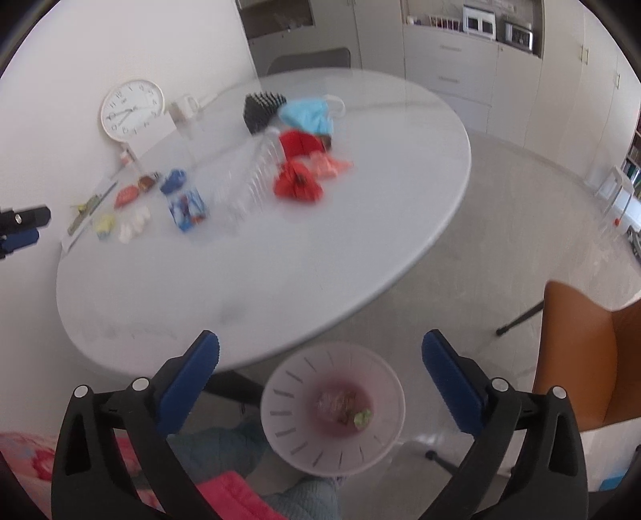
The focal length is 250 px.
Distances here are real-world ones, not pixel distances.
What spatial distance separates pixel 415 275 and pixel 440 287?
0.133m

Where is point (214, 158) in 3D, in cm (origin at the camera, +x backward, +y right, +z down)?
(-46.4, -22.6, -23.0)

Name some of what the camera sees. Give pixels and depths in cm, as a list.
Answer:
- white waste bin (288,436): 40.8 cm
- green crumpled paper (362,419): 52.3 cm

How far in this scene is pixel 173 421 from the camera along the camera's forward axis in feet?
0.199

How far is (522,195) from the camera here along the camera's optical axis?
1230mm

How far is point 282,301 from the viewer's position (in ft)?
0.822

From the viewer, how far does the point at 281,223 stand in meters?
0.311

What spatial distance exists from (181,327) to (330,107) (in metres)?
0.561

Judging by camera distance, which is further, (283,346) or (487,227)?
(487,227)

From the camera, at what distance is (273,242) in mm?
296

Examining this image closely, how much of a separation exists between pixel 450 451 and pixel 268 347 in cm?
92.6

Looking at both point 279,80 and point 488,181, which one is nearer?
point 279,80

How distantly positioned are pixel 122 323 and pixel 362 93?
0.751 meters

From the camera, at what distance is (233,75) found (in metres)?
0.919

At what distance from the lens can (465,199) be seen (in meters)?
1.273

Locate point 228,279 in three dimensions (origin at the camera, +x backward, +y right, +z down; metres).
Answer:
(-0.276, -0.106, 0.017)

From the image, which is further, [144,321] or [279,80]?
[279,80]

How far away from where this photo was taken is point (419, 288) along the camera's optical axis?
1.034 meters
